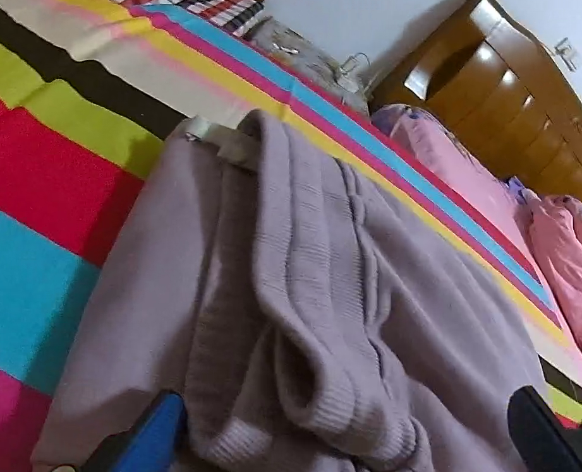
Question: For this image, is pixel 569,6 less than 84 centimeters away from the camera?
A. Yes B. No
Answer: B

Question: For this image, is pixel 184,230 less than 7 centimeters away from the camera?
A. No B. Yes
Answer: A

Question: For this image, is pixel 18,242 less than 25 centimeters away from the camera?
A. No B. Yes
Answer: B

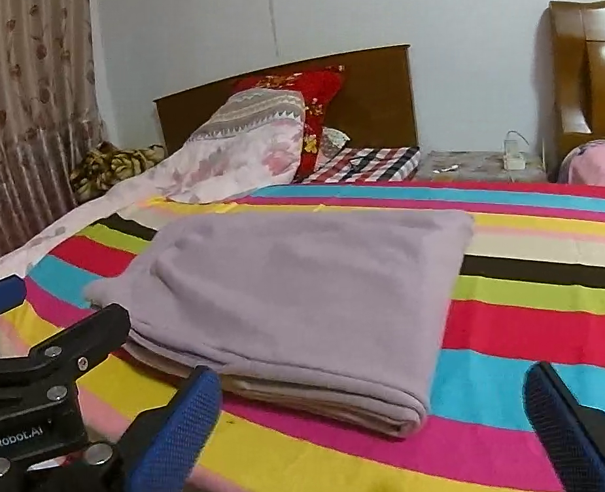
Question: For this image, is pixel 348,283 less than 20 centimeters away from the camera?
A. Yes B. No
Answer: B

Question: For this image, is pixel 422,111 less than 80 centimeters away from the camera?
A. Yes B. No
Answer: B

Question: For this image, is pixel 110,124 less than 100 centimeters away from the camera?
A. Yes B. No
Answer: B

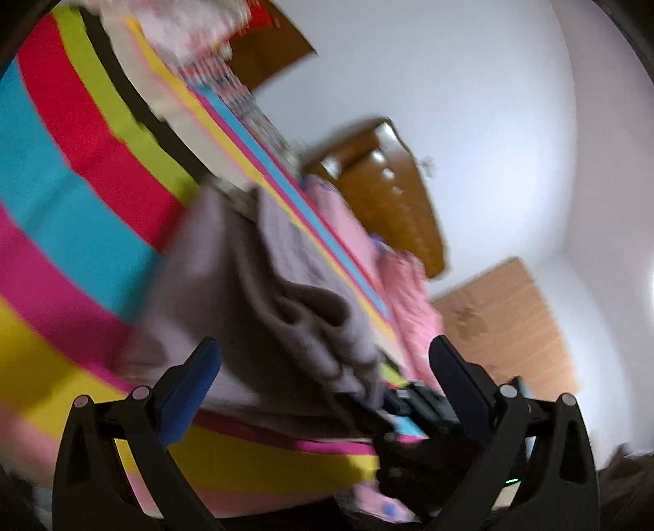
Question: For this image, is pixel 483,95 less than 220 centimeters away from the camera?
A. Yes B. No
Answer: A

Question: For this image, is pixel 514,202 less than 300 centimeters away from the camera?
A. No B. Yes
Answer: B

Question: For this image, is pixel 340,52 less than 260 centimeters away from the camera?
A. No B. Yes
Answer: B

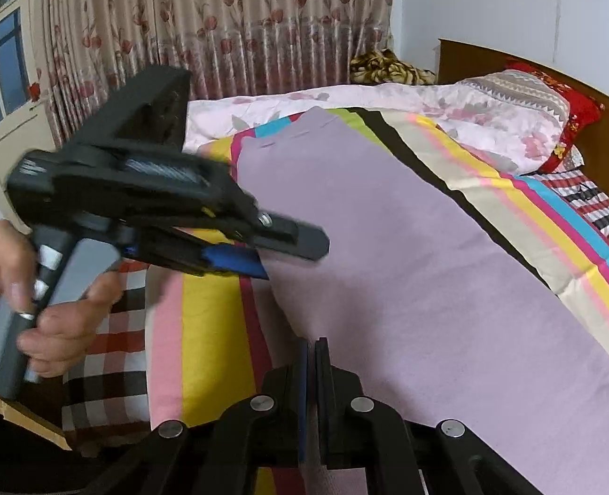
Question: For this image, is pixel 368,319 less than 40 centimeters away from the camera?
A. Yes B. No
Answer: A

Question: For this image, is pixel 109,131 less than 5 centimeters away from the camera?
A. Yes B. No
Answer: B

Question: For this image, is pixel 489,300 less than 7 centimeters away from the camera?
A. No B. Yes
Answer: A

